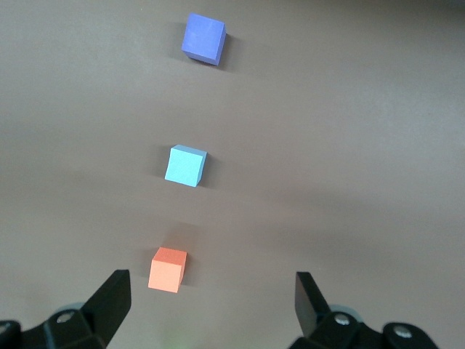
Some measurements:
Input: Determine whether the orange block at (168, 262) is wider than 4 centimeters. Return a boolean.
Output: True
Input: Tell me: the blue block at (205, 33) or the orange block at (168, 262), which is nearer the camera?
Output: The blue block
